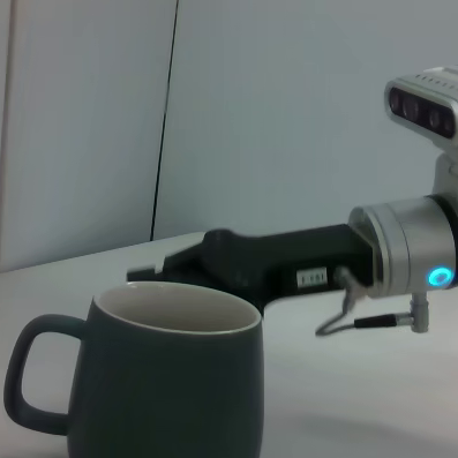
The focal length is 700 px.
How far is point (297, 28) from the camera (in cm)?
86.6
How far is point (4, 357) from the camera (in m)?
0.48
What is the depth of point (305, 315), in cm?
64.3
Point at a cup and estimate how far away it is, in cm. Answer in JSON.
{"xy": [167, 402], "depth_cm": 29.1}
